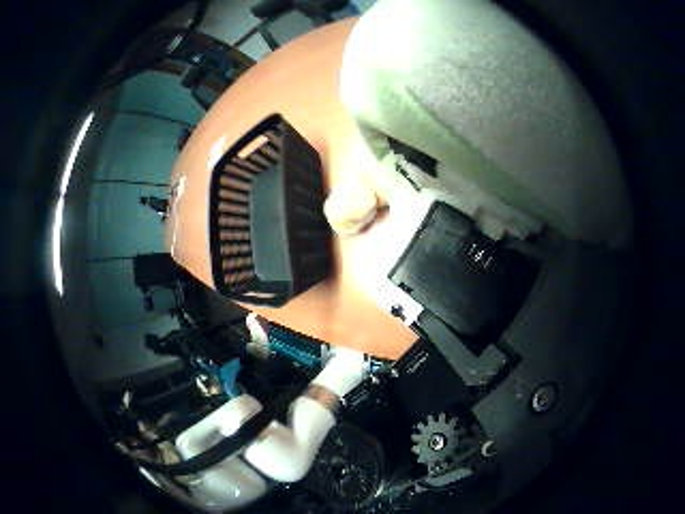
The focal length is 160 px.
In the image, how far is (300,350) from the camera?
1.539ft

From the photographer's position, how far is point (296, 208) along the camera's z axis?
25.0 cm

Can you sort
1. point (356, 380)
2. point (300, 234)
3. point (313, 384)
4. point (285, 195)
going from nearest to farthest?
1. point (285, 195)
2. point (300, 234)
3. point (313, 384)
4. point (356, 380)

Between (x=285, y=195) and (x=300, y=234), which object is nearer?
(x=285, y=195)

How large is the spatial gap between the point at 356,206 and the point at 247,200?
40.6cm

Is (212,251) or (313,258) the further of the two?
(212,251)

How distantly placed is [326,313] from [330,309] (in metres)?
0.018

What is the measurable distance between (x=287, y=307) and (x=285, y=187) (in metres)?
0.324

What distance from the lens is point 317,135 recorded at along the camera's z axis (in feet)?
1.162

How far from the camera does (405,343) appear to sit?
29.0cm

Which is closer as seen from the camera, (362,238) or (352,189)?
(352,189)

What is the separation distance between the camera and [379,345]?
0.315m

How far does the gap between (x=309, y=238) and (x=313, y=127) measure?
32.1 centimetres

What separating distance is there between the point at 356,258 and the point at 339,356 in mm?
269

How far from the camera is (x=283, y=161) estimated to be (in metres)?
0.224

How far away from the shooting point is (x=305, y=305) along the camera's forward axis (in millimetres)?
396

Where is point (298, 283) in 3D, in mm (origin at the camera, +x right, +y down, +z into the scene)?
(-61, 46, 235)

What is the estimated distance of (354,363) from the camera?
1.164 ft

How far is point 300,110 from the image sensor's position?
1.226 ft

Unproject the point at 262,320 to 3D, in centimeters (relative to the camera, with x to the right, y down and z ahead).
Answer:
(-61.2, 53.4, 114.7)

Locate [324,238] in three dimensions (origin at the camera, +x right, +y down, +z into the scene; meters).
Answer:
(-0.032, -0.029, 0.334)

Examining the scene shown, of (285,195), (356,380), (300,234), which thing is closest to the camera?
(285,195)

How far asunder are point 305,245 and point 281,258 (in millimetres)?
180
